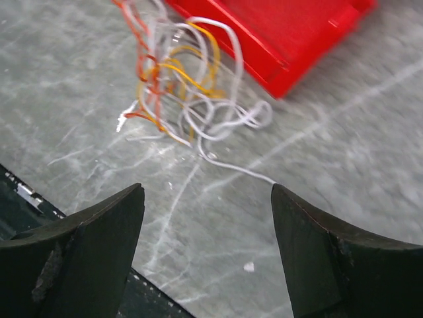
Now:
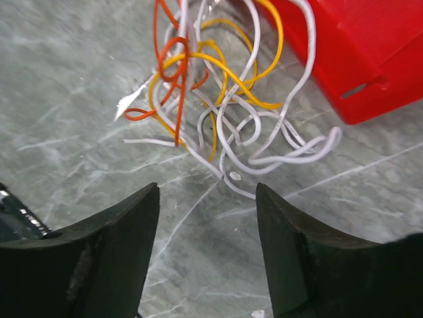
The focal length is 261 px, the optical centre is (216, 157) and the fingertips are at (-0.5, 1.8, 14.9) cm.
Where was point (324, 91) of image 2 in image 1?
[257, 81]
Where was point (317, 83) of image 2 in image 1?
[252, 76]
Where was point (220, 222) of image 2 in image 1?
[206, 194]
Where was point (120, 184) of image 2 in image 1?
[127, 177]
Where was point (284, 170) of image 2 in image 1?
[247, 145]
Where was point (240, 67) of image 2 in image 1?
[198, 74]
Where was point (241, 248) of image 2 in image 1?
[226, 212]
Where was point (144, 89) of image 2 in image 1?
[137, 103]
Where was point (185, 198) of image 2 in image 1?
[177, 179]
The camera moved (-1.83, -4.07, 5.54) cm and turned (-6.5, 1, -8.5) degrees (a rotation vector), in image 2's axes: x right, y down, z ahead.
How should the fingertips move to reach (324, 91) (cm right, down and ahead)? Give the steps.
In image 1: (257, 81)
Lens distortion: small
Without the rotation = (257, 81) rotated by (6.5, -1, 8.5) degrees = (267, 55)
Disparity in x = 267 - 324 = -57 px
Pixels from centre = 267 - 216 = 51 px
Depth = (focal length * move right - pixels from centre * move ahead) / disparity = (261 * (-1.83) - 51 * 5.54) / (-57) = (-477.63 - 282.54) / (-57) = -760.17 / (-57) = 13.3 cm
Right of the camera = (x - centre x) * depth / focal length = (324 - 216) * 13.3 / 261 = 5.5 cm
Down from the camera = (y - centre y) * depth / focal length = (91 - 157) * 13.3 / 261 = -3.4 cm
Offset = (right, down, depth) - fingertips = (5.5, -3.4, 13.3) - (-0.5, 1.8, 14.9) = (6.0, -5.2, -1.6) cm
Between the fingers? no
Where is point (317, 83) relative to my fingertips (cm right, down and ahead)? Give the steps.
In image 1: (252, 76)
Lens distortion: small
Without the rotation = (252, 76) rotated by (6.5, -1, 8.5) degrees = (263, 49)
Disparity in x = 263 - 317 = -54 px
Pixels from centre = 263 - 216 = 47 px
Depth = (focal length * move right - pixels from centre * move ahead) / disparity = (261 * (-1.83) - 47 * 5.54) / (-54) = (-477.63 - 260.38) / (-54) = -738.01 / (-54) = 13.7 cm
Right of the camera = (x - centre x) * depth / focal length = (317 - 216) * 13.7 / 261 = 5.3 cm
Down from the camera = (y - centre y) * depth / focal length = (83 - 157) * 13.7 / 261 = -3.9 cm
Offset = (right, down, depth) - fingertips = (5.3, -3.9, 13.7) - (-0.5, 1.8, 14.9) = (5.8, -5.7, -1.2) cm
Between the fingers? no
